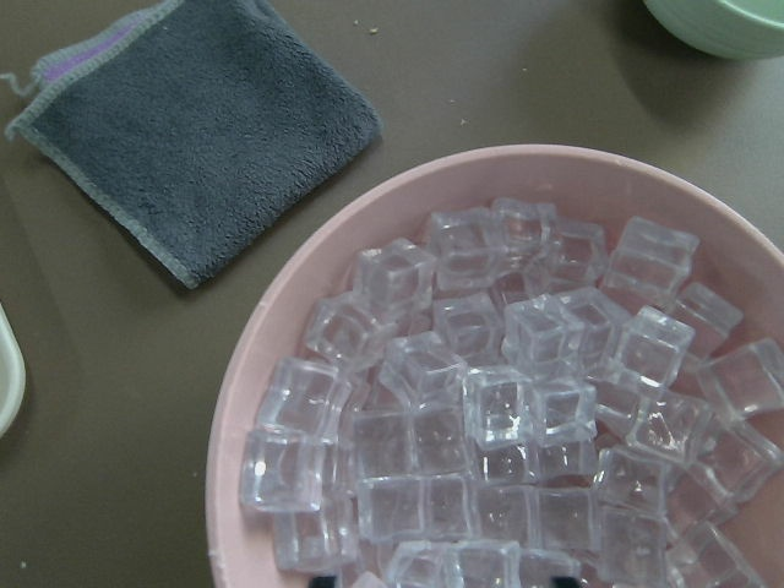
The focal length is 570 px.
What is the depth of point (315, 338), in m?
0.196
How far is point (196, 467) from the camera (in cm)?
24.5
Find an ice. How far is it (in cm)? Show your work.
Pixel: (741, 382)
Opposite edges: (736, 350), (753, 415)
Apparent size = √((753 − 736)² + (415 − 350)²) = 67 px
Physical size ≈ 2.3 cm
Depth = focal length × physical size ÷ apparent size = 570 × 2.3 ÷ 67 = 19.6 cm
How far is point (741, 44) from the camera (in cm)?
26.7
